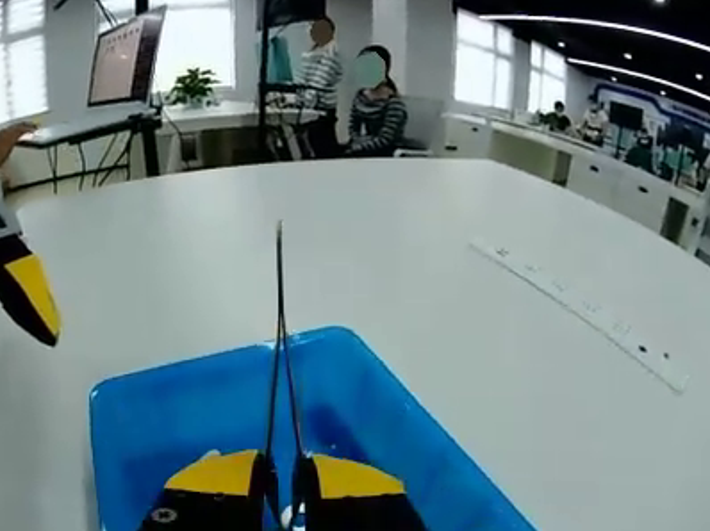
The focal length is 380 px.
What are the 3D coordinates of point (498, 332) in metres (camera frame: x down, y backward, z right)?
(0.050, -0.279, 0.115)

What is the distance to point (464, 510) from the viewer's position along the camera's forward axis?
110 mm

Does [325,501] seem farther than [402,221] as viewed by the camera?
No

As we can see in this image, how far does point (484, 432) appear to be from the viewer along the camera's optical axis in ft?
0.622

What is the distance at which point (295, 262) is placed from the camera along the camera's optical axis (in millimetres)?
349

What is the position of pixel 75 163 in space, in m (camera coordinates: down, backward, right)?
(-1.200, -3.193, -2.988)

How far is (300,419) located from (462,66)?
555.4 centimetres

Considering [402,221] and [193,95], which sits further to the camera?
[193,95]

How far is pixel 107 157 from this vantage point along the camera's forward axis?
10.699 ft

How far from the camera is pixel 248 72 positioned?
3.831 metres

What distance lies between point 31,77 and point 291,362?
15.523 feet

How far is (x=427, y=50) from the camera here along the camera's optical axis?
377.6 cm

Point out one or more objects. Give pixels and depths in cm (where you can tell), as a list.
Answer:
- container [446, 490]: 11.9 cm
- tweezers [279, 343]

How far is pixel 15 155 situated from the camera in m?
2.816

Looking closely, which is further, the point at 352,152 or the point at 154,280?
the point at 352,152

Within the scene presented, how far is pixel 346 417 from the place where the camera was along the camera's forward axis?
6.90 inches

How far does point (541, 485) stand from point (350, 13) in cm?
512.8

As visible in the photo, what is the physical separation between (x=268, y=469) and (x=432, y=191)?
23.30 inches
